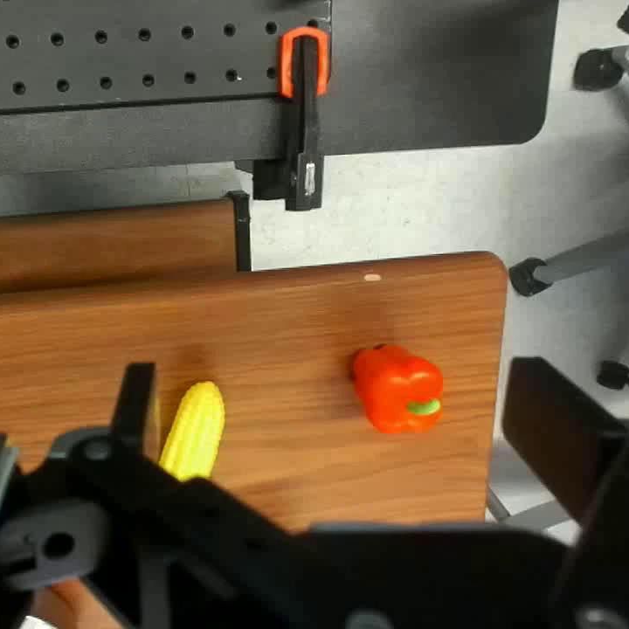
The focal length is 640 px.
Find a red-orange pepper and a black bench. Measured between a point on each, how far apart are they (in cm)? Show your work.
Red-orange pepper: at (398, 388), depth ~ 38.2 cm
Black bench: at (437, 69), depth ~ 43.8 cm
Offset in the image plane ~ 21.6 cm
Depth offset = 43.8 - 38.2 = 5.6 cm
Straight-line distance = sqrt(offset in the image plane**2 + depth offset**2) = sqrt(21.6**2 + 5.6**2) = 22.3 cm
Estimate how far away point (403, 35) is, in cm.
42.8
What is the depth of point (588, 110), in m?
1.223
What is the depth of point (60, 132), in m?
0.391
